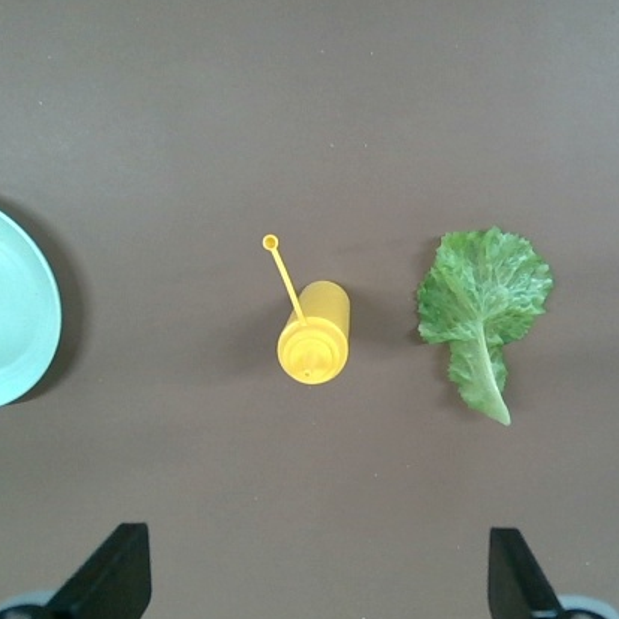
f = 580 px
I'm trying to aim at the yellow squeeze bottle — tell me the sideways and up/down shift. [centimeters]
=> Left 1.8 cm, then up 2.9 cm
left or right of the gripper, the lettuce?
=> Right
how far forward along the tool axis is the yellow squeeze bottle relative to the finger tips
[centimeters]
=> Roughly 21.5 cm
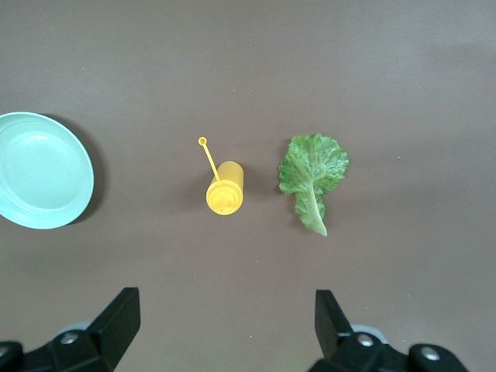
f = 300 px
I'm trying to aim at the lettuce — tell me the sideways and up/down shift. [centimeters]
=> Right 12.2 cm, then up 5.8 cm
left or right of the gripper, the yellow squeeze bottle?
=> Left
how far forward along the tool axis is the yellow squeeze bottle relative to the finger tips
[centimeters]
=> Roughly 21.4 cm
